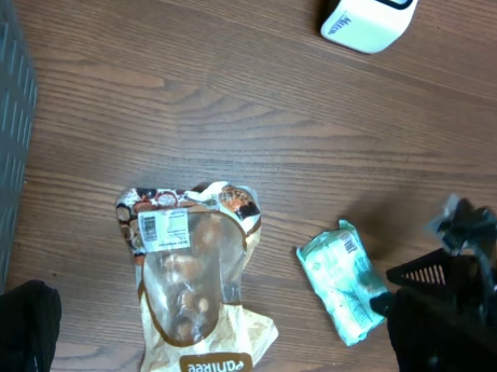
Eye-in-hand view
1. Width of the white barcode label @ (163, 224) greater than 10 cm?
no
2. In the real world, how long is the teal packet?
11.7 cm
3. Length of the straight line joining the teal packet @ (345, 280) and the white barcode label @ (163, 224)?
21.2 cm
